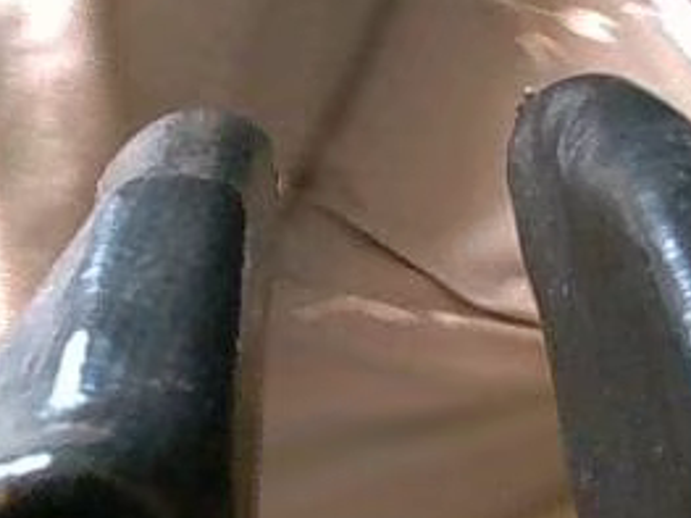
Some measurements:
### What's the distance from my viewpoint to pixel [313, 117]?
about 39.8 cm

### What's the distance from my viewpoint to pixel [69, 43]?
about 30.1 cm

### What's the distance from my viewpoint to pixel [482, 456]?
about 38.9 cm

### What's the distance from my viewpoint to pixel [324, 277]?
about 39.6 cm

